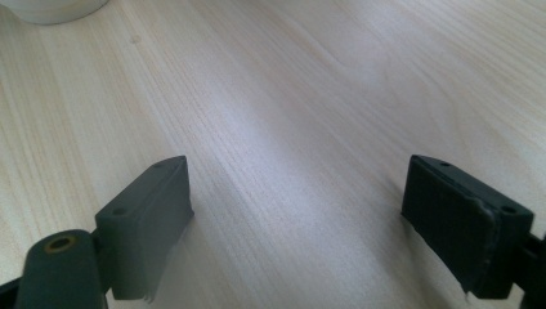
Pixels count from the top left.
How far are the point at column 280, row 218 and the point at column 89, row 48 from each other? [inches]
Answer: About 5.4 in.
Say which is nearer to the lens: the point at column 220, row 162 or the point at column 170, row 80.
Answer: The point at column 220, row 162.
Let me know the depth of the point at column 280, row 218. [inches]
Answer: About 4.1 in.
